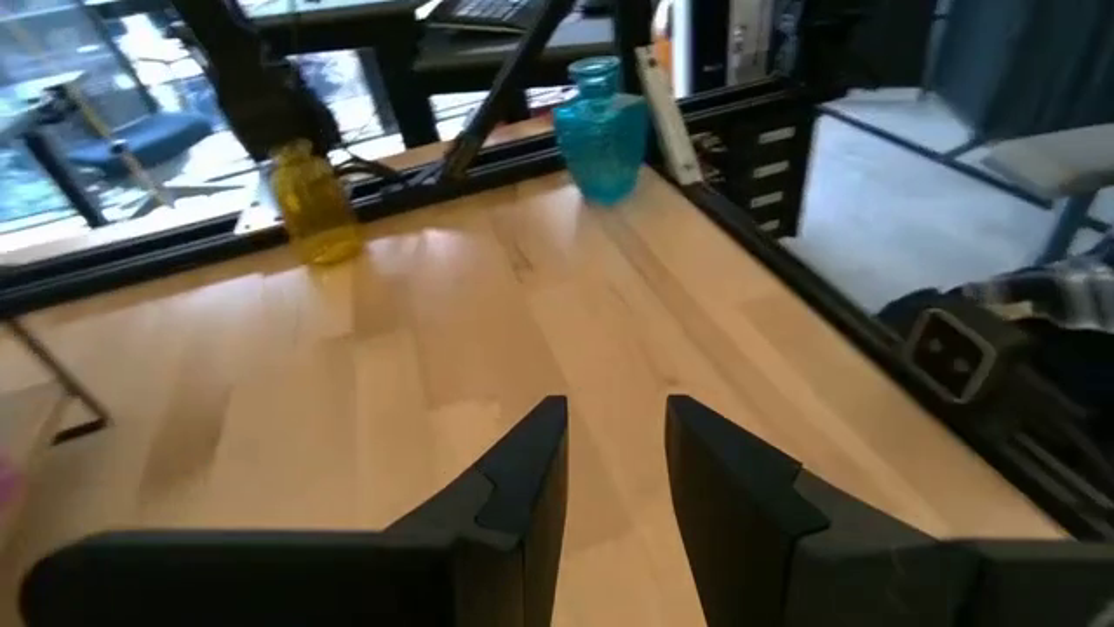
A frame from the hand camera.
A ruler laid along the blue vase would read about 13.1 cm.
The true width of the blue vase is 8.6 cm.
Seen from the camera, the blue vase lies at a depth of 50.7 cm.
